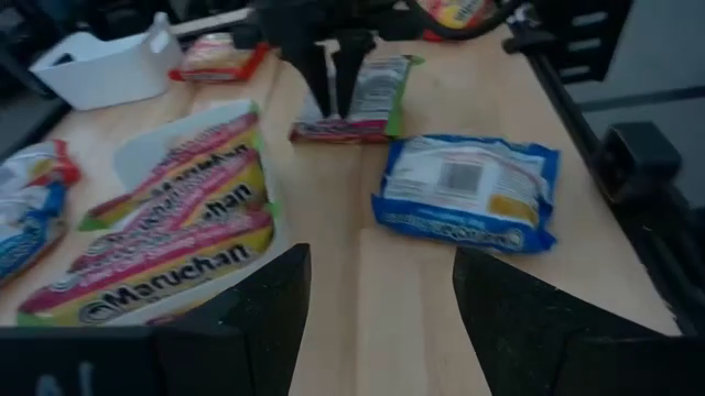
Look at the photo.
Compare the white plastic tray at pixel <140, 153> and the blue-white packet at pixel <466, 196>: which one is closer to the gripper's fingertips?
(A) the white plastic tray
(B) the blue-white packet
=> (B) the blue-white packet
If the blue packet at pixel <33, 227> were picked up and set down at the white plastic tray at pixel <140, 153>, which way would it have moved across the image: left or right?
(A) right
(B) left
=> (A) right
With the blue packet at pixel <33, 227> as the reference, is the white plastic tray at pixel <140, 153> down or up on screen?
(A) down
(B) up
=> (B) up
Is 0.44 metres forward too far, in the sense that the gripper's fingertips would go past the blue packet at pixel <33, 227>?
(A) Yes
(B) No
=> (A) Yes
